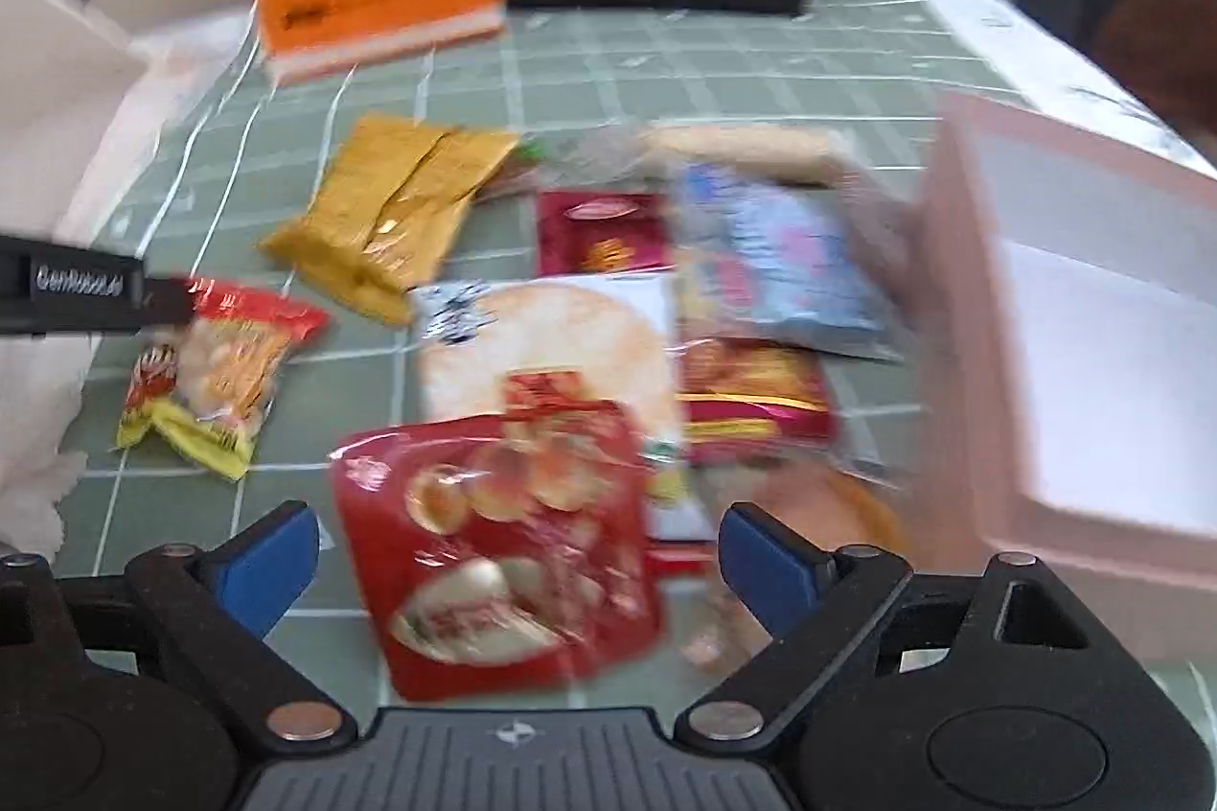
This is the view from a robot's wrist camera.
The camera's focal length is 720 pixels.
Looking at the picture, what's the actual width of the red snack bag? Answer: 7.6 cm
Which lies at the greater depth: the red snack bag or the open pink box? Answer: the open pink box
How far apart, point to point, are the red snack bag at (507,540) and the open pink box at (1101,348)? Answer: 25.3 cm
